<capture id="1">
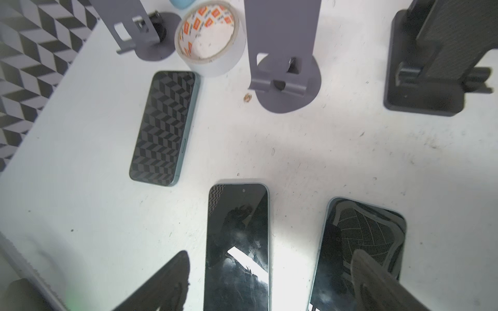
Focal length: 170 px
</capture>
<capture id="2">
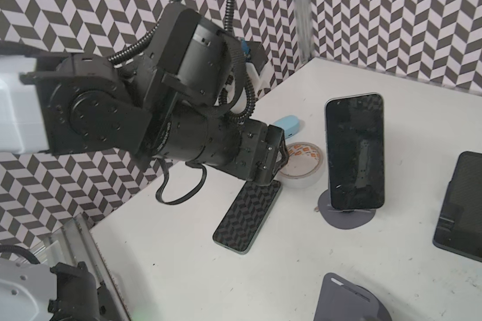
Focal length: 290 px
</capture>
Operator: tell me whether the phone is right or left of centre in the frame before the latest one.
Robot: left
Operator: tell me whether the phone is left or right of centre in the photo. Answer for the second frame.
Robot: right
